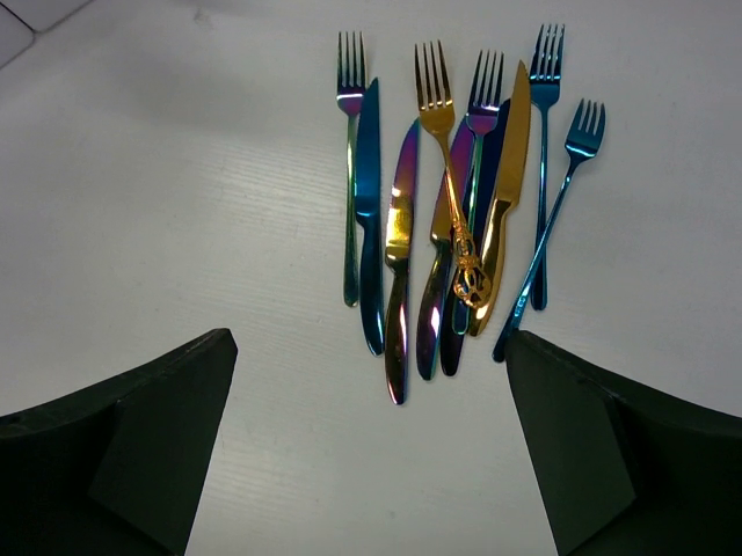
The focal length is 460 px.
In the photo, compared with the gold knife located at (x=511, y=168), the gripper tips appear lower.
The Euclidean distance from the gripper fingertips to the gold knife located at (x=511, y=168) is 24.0cm.
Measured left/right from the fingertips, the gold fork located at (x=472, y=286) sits 7.3cm to the right.
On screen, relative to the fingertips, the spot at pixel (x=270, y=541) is lower.
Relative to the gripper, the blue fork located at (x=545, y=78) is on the right.
